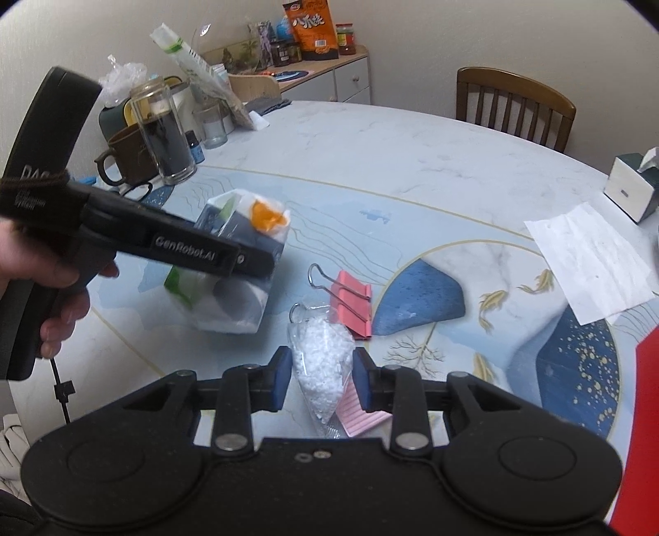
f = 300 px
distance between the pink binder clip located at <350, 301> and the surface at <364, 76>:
1126 mm.
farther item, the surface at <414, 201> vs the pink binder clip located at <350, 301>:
The surface at <414, 201>.
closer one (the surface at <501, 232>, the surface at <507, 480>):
The surface at <507, 480>.
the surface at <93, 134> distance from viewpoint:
538 mm.
